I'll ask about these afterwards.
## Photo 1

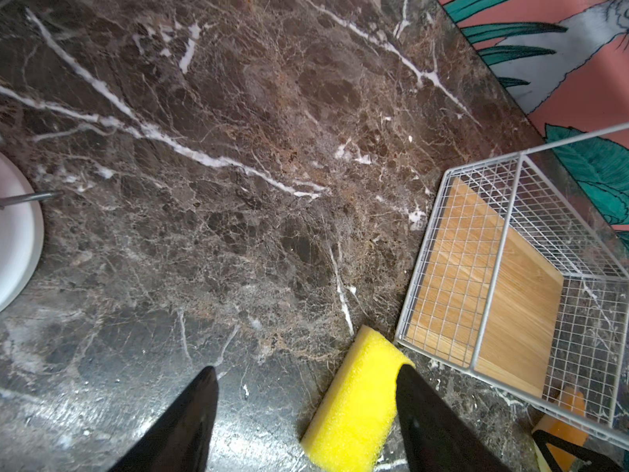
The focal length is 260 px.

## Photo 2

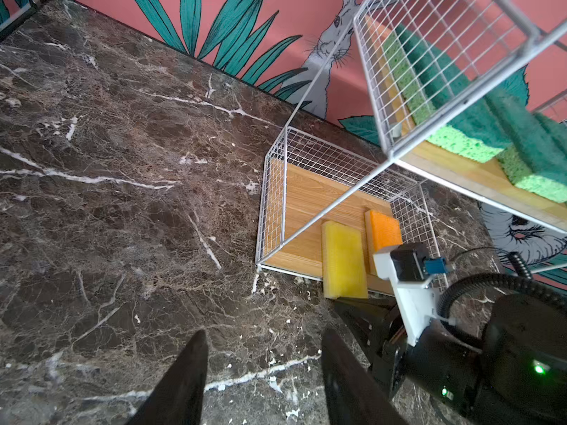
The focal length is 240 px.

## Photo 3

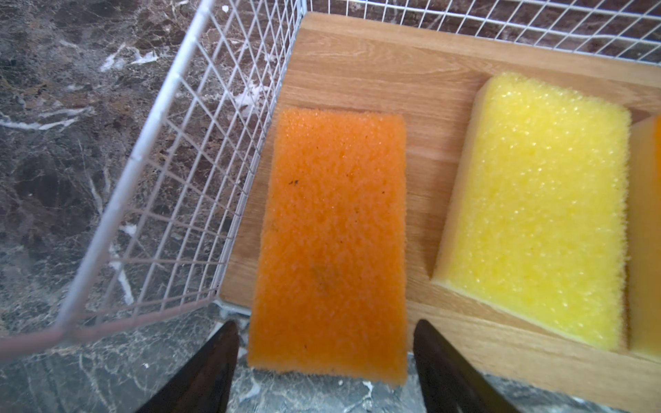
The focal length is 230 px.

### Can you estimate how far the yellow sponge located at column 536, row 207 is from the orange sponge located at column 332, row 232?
10 cm

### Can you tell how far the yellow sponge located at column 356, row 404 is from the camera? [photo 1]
25 cm

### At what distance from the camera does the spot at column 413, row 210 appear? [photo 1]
31 cm

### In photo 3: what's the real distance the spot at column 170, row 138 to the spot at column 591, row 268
24 cm

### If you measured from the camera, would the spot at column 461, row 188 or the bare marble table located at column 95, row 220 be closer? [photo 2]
the spot at column 461, row 188

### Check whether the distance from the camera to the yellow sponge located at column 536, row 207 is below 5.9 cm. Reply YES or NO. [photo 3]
NO

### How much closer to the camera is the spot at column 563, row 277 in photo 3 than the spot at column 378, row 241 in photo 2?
35 cm

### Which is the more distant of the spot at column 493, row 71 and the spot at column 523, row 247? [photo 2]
the spot at column 523, row 247

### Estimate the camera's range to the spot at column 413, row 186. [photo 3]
13 cm

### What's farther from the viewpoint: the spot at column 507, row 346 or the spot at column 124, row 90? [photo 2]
the spot at column 124, row 90

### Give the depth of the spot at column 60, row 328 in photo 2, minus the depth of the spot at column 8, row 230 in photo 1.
9 cm

